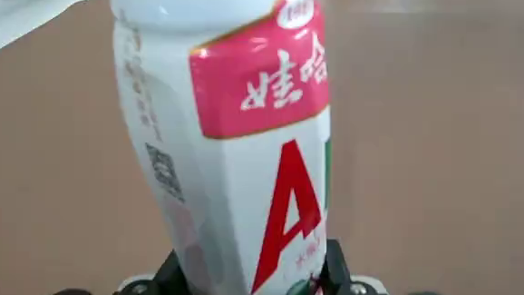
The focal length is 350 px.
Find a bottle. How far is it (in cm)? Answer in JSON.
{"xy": [219, 55], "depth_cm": 6.3}
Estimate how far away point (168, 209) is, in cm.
9.3
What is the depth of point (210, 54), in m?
0.063
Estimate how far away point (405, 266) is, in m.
0.196
